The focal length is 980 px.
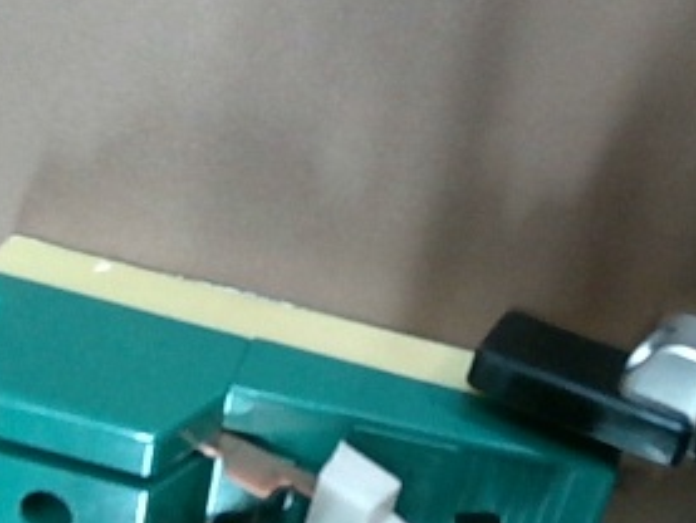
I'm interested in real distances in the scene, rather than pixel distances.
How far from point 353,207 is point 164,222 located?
36 millimetres

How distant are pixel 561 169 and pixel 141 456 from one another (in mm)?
85

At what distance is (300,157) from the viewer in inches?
6.96

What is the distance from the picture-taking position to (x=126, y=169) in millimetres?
183

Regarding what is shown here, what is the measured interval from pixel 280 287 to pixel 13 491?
0.06 metres

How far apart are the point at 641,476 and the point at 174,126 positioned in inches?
4.45

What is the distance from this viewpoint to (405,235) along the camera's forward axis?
0.589ft

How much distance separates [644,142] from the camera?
0.545 ft

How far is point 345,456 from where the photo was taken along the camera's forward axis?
0.524ft

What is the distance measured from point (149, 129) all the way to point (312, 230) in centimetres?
3.5

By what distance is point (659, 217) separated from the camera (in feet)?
0.56

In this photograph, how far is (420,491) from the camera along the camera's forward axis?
167mm

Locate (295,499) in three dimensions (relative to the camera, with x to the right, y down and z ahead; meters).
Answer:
(-0.009, 0.039, 0.164)

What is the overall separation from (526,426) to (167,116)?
0.08m

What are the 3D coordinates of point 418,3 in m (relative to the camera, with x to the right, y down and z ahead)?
(0.012, -0.044, 0.163)

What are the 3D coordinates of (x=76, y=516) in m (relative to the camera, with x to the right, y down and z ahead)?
(-0.043, 0.040, 0.159)

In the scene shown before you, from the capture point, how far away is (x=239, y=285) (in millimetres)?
189

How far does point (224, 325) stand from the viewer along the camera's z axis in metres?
0.18
